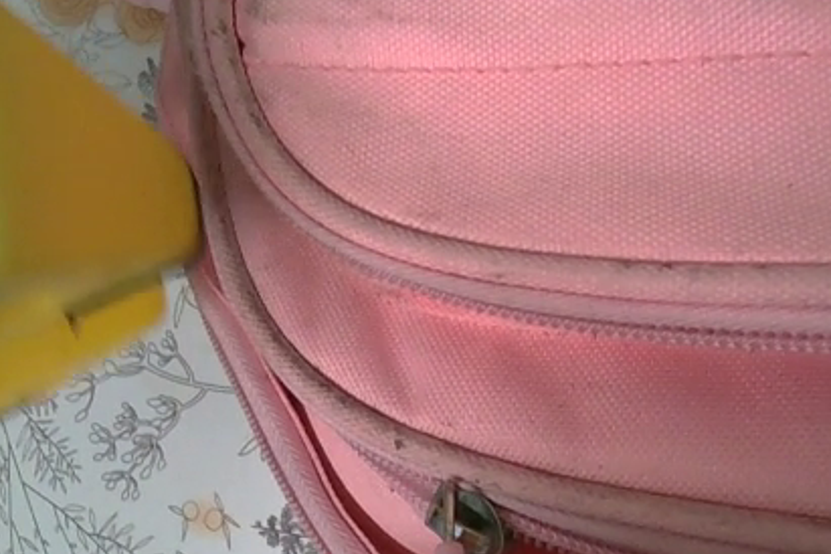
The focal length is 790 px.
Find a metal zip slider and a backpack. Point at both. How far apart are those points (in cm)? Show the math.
Metal zip slider: pixel (462, 516), depth ≈ 11.2 cm
Backpack: pixel (641, 233), depth ≈ 9.6 cm
Offset in the image plane ≈ 4.3 cm
Depth offset = 11.2 - 9.6 = 1.6 cm
Distance = sqrt(offset in the image plane^2 + depth offset^2) = sqrt(4.3^2 + 1.6^2) = 4.6 cm
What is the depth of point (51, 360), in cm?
14.4
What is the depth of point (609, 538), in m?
0.106
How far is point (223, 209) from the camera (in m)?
0.128
